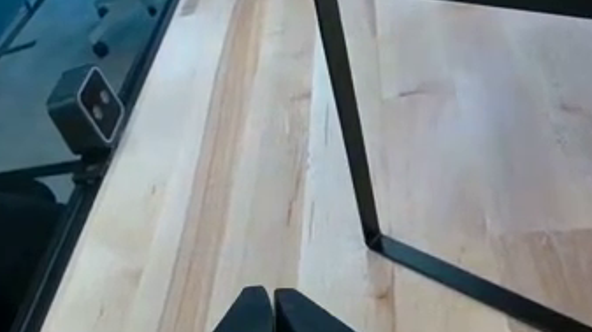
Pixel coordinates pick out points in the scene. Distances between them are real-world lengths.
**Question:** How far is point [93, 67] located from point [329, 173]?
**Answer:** 18.5 cm

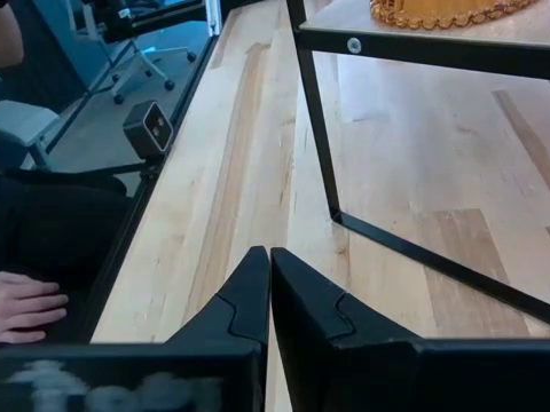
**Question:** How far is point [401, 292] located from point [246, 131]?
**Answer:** 23.5 cm

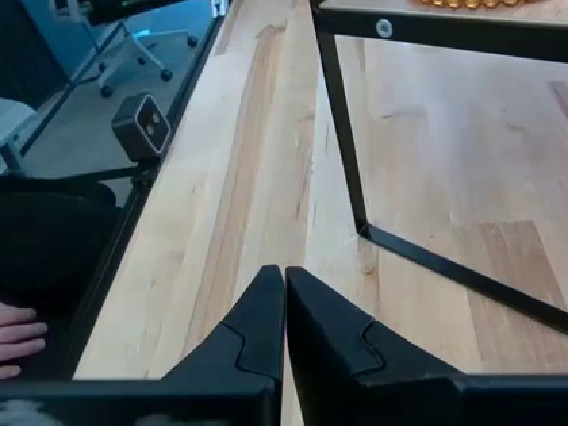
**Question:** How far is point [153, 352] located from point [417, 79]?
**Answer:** 30.7 cm

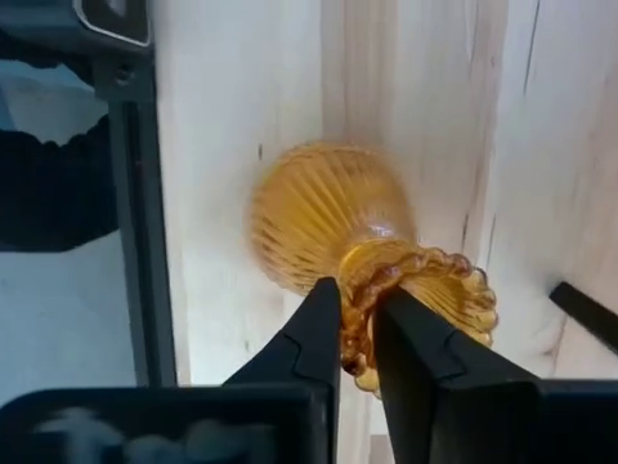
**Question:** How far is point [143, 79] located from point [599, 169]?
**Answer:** 18.6 cm

